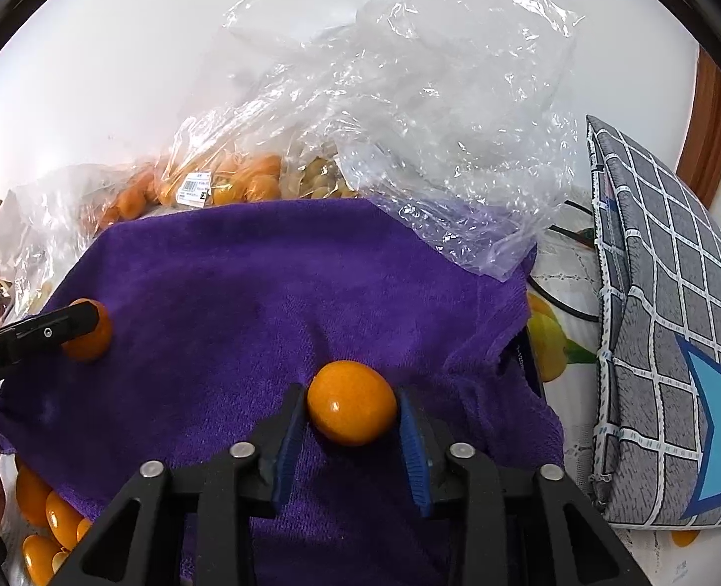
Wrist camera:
In this photo, of point (332, 222) and point (542, 178), the more distant one is point (332, 222).
In this photo, of point (308, 452) and point (331, 560), the more distant one is point (308, 452).
In this photo, of point (195, 488) and point (571, 230), the more distant one is point (571, 230).
The straight-line distance between point (331, 560) and point (332, 222) is 184 mm.
Judging by eye, point (564, 516) is 43 mm from the camera.
